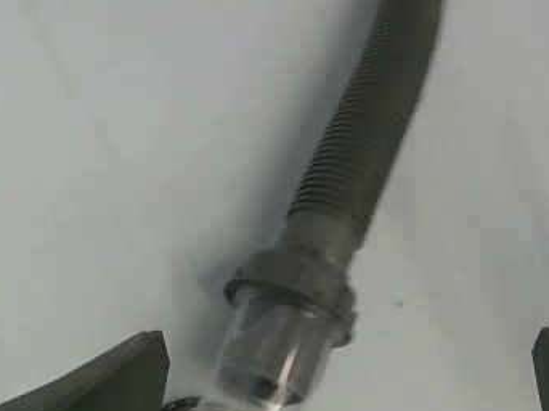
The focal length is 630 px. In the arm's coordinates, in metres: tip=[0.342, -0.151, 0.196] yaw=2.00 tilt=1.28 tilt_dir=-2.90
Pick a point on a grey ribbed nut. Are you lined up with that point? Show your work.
Grey ribbed nut: pixel (304, 276)
Spot straight below the gripper: (148, 409)
Gap right in the image ~ 0.049 m
Gap up in the image ~ 0.058 m
Image right, in the arm's axes = (cos(yaw), sin(yaw)) = (cos(2.00), sin(2.00)) = (-0.416, 0.909)
Image up, in the arm's axes = (-sin(yaw), cos(yaw)) = (-0.909, -0.416)
Move = gap right * image right + gap up * image up = 0.049 * (-0.416, 0.909) + 0.058 * (-0.909, -0.416) = (-0.073, 0.020) m
New position = tip + move = (0.342, -0.151) + (-0.073, 0.020) = (0.269, -0.131) m
Length of the move = sqrt((-0.073)**2 + 0.020**2) = 0.076 m
Lined up (within 0.02 m)? 0.076 >= 0.02, so no
